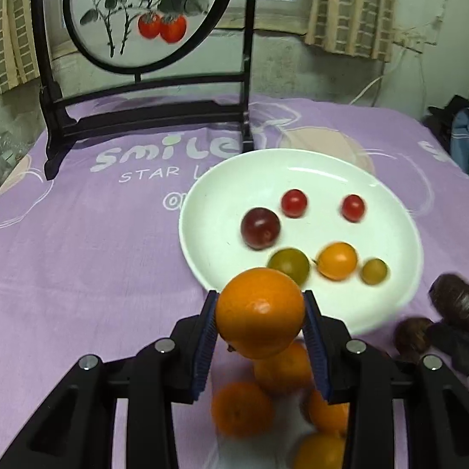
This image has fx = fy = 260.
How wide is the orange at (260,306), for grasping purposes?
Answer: Around 3.5 cm
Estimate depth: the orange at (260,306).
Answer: Around 9.3 cm
